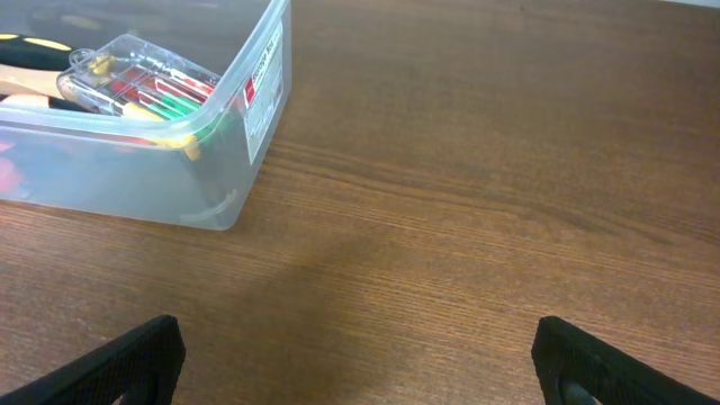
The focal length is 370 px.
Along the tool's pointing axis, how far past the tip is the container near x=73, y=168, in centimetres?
I'd say 11.3 cm.

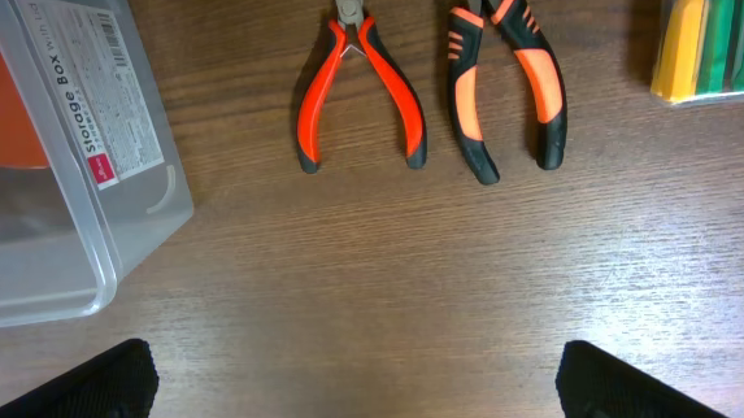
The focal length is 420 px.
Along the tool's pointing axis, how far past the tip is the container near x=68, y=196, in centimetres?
I'd say 8.4 cm.

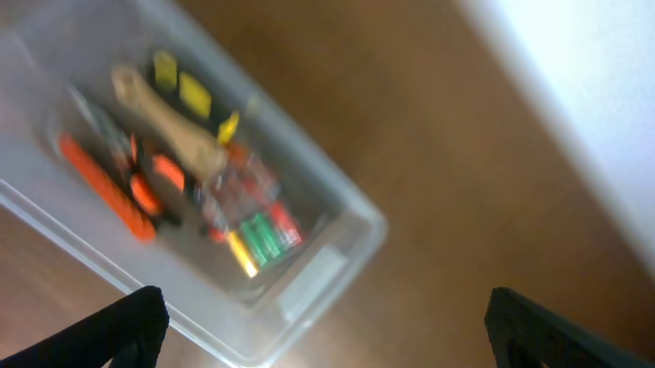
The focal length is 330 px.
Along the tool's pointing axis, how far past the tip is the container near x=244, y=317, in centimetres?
I'd say 21.3 cm.

